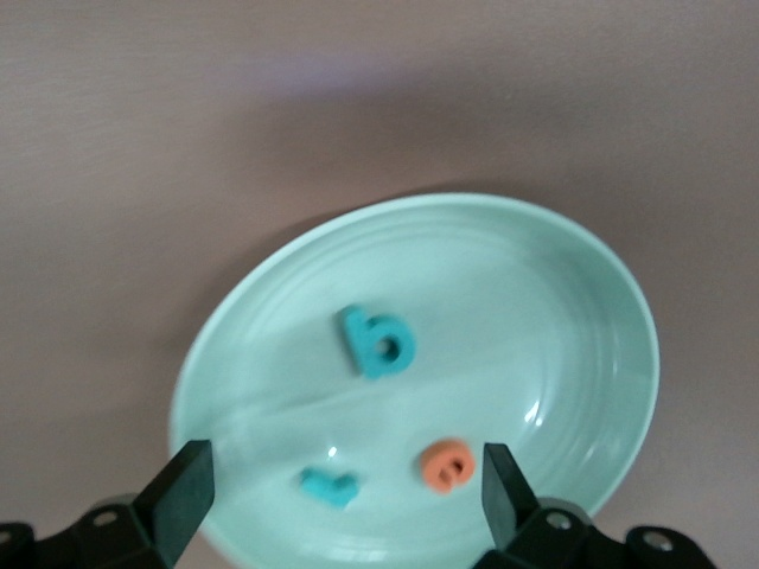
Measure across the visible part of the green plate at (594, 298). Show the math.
True size ≈ 19.2 cm
Edge pixels: (178, 381), (658, 381)
Apparent size = 658 - 178 = 480 px
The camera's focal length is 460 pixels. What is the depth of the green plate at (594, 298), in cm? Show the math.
Depth = focal length · true size / apparent size = 460 · 19.2 / 480 = 18.4 cm
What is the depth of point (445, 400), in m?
0.21
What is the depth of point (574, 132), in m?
0.18
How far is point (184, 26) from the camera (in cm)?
14.6
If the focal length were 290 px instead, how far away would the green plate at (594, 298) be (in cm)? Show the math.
Depth = focal length · true size / apparent size = 290 · 19.2 / 480 = 11.6 cm
